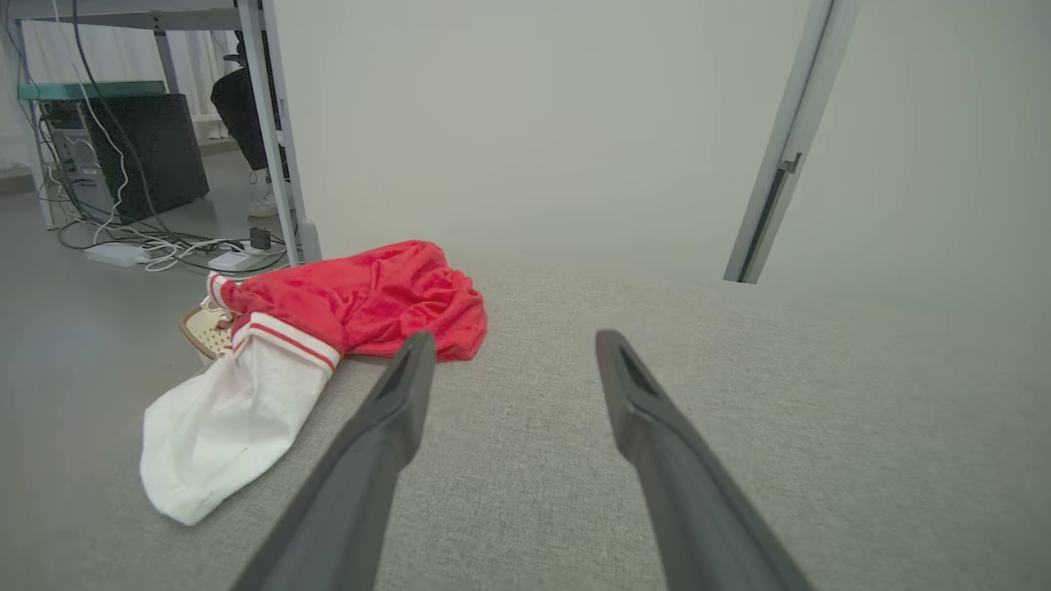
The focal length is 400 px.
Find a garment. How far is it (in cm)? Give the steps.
Pixel: (323, 310)
Edge pixels: (144, 433), (443, 255)
Apparent span = sqrt((443 - 144)**2 + (433 - 255)**2) = 348 px
Physical span ~ 25.0 cm
Depth = focal length * physical span / apparent span = 400 * 25.0 / 348 = 28.7 cm
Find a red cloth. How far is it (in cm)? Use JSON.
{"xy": [366, 298], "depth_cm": 31.6}
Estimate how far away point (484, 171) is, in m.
0.81
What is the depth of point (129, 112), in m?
1.31
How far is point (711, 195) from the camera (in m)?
0.75
